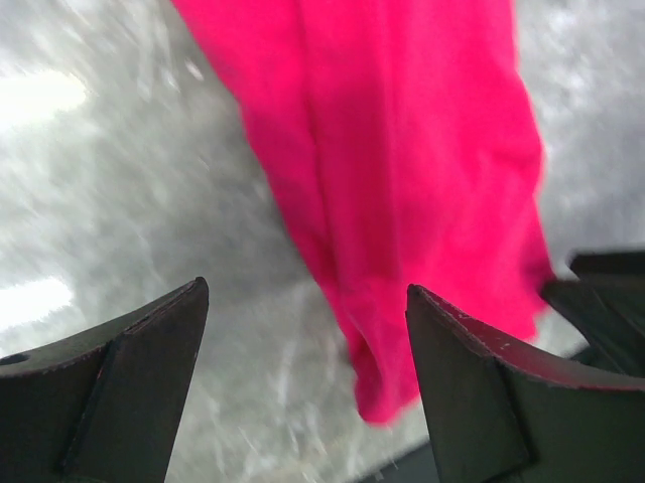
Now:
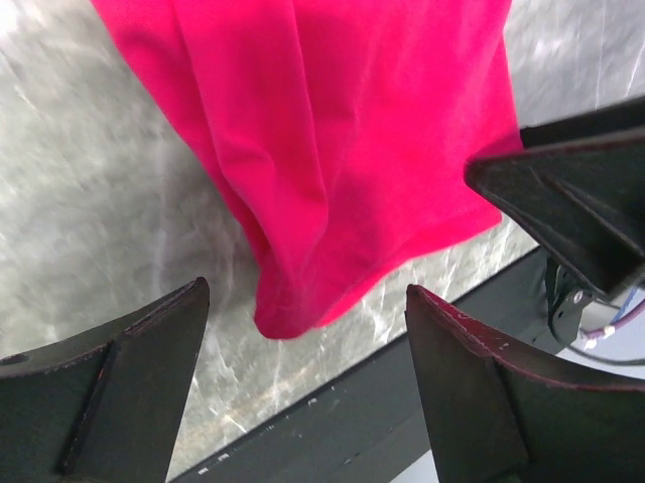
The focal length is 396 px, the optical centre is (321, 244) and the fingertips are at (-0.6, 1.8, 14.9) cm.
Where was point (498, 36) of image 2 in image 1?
[534, 206]
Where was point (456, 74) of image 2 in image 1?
[502, 234]
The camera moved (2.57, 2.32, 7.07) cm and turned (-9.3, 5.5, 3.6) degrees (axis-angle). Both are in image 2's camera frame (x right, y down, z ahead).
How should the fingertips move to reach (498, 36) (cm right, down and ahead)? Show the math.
Same point in image 1: (534, 206)
Lens distortion: small
Without the rotation = (534, 206) rotated by (9.3, -5.5, -3.6) degrees = (488, 131)
Disparity in y = 131 - 36 = 95 px
Pixels from centre = 131 - 244 = -113 px
Depth = (focal length * move down - pixels from centre * move ahead) / disparity = (396 * 2.32 - (-113) * 7.07) / 95 = (918.72 - (-798.91)) / 95 = 1717.63 / 95 = 18.1 cm
Right of the camera = (x - centre x) * depth / focal length = (498 - 321) * 18.1 / 396 = 8.1 cm
Down from the camera = (y - centre y) * depth / focal length = (36 - 244) * 18.1 / 396 = -9.5 cm
Offset = (right, down, depth) - fingertips = (8.1, -9.5, 18.1) - (-0.6, 1.8, 14.9) = (8.7, -11.3, 3.2) cm
If I closed now, would that point be between the fingertips? no
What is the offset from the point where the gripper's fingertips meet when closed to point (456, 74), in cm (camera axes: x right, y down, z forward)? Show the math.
Same point in image 1: (502, 234)
Lens distortion: small
Without the rotation = (502, 234) rotated by (9.3, -5.5, -3.6) degrees = (458, 160)
Disparity in y = 160 - 74 = 86 px
Pixels from centre = 160 - 244 = -84 px
Depth = (focal length * move down - pixels from centre * move ahead) / disparity = (396 * 2.32 - (-84) * 7.07) / 86 = (918.72 - (-593.88)) / 86 = 1512.6 / 86 = 17.6 cm
Right of the camera = (x - centre x) * depth / focal length = (456 - 321) * 17.6 / 396 = 6.0 cm
Down from the camera = (y - centre y) * depth / focal length = (74 - 244) * 17.6 / 396 = -7.6 cm
Offset = (right, down, depth) - fingertips = (6.0, -7.6, 17.6) - (-0.6, 1.8, 14.9) = (6.6, -9.4, 2.7) cm
If I closed now, would that point be between the fingertips? no
